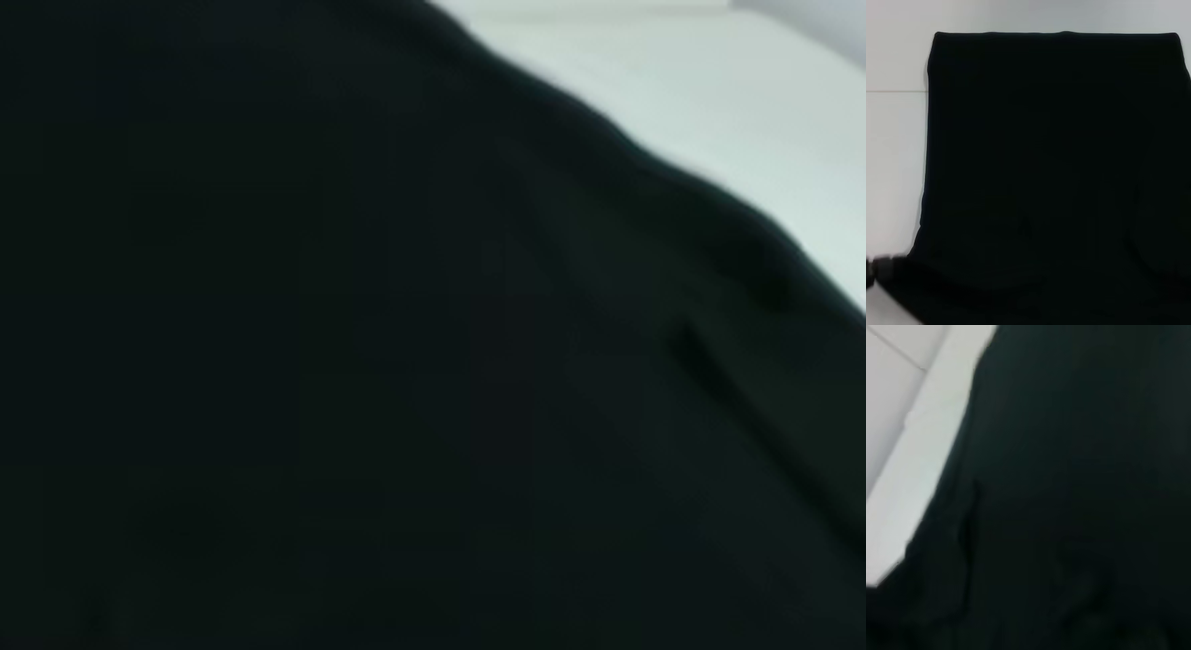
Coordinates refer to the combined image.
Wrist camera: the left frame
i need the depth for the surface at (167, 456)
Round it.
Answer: Somewhere near 38 centimeters.
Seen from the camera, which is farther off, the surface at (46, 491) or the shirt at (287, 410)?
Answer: The shirt at (287, 410) is more distant.
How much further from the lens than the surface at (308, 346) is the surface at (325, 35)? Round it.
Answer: I'd say 18 centimeters.
